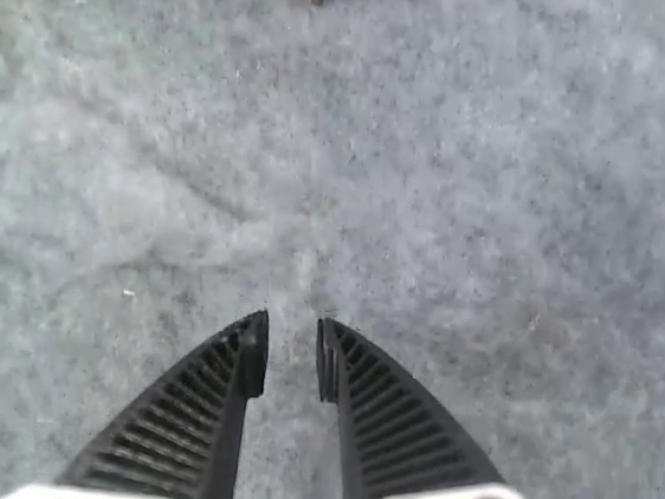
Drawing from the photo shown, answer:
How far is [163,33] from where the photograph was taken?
172 millimetres

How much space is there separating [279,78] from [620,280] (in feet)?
0.41

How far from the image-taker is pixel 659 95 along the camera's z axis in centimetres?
17.5

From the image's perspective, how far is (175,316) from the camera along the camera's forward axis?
15.9cm

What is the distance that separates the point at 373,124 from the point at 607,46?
83 millimetres

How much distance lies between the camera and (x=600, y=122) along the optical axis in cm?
17.4

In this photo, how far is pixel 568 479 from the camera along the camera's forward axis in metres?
0.16

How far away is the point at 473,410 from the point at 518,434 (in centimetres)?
1.5

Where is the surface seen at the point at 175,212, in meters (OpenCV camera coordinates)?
(-0.048, -0.011, 0.163)

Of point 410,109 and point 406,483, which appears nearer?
point 406,483

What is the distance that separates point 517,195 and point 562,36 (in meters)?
0.06

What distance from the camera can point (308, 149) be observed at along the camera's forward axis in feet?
0.55

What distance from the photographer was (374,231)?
0.17 meters

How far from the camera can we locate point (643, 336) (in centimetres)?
16.5

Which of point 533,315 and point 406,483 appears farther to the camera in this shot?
point 533,315

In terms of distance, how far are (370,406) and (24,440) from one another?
110 millimetres

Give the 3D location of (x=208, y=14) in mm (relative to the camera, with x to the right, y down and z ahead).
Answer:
(-40, -76, 173)

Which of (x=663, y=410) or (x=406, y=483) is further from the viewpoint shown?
(x=663, y=410)

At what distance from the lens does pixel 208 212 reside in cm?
16.4

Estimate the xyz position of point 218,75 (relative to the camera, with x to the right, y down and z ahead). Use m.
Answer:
(-0.037, -0.056, 0.171)

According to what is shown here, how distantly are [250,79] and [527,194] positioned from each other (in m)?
0.10
